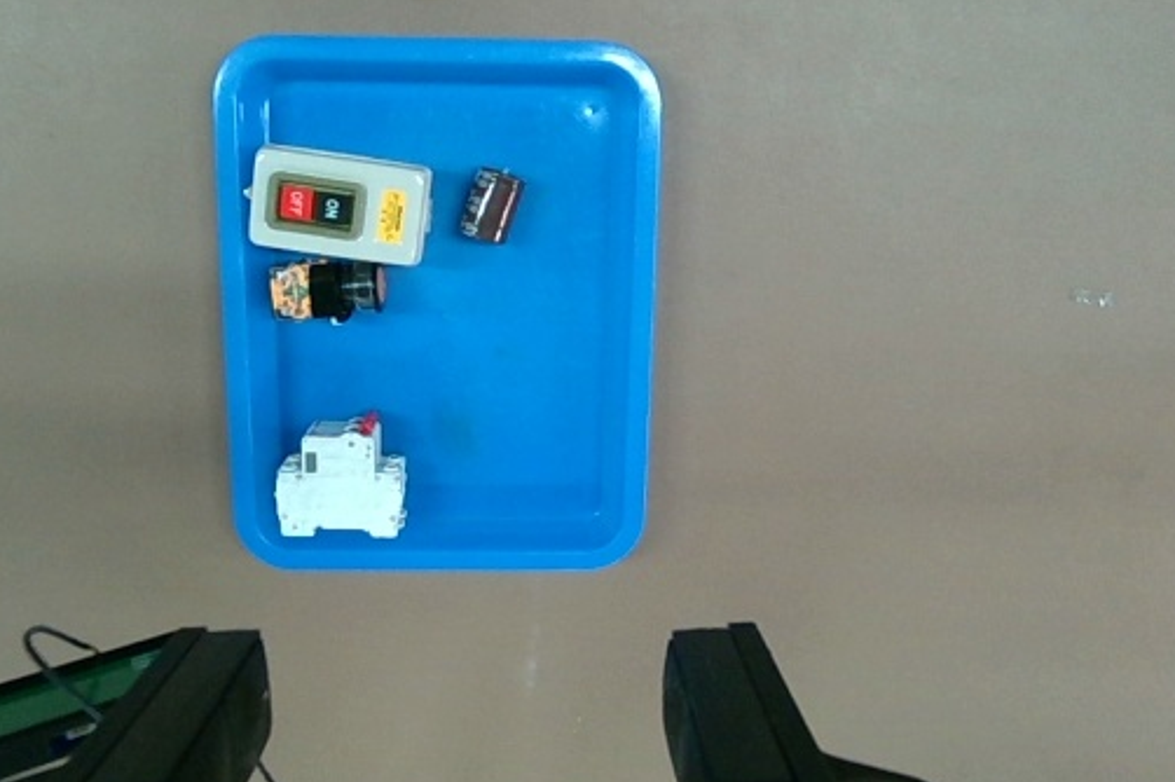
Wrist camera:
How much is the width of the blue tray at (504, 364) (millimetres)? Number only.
260

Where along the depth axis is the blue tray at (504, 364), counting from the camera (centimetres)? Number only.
59.4

